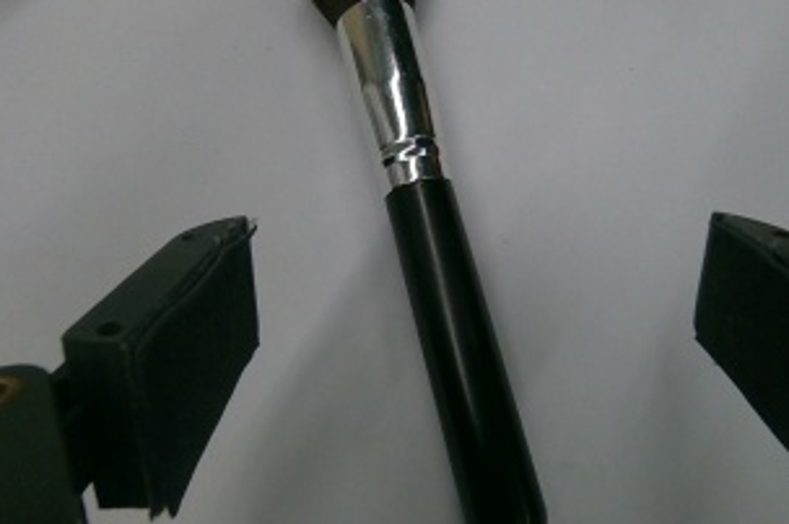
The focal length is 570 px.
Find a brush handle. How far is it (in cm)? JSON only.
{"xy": [481, 424], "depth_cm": 11.2}
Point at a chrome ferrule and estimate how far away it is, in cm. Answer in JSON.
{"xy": [377, 29], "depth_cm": 14.0}
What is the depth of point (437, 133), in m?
0.134
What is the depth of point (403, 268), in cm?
12.7
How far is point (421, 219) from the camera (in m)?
0.125
